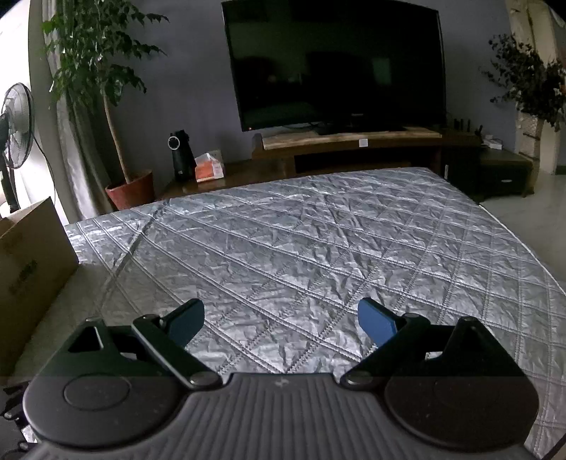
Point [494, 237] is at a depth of 0.327 m.
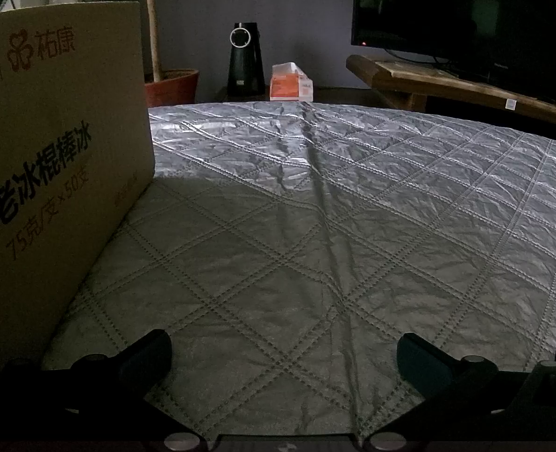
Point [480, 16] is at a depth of 0.854 m.
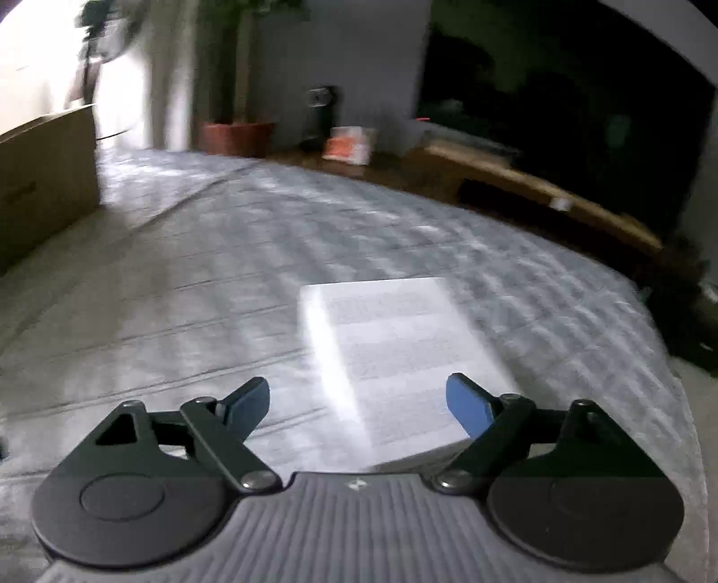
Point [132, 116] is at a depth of 1.037 m.
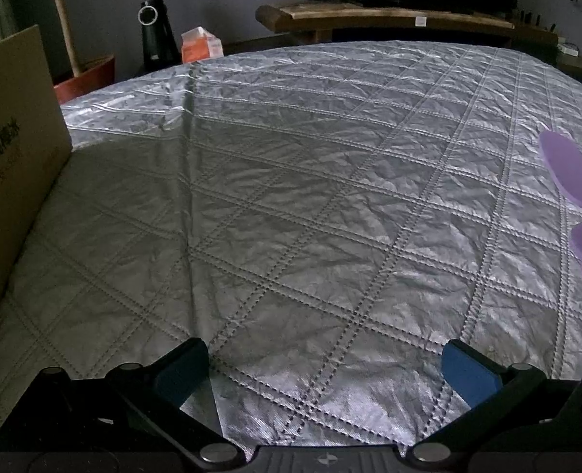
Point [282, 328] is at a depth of 0.158 m.
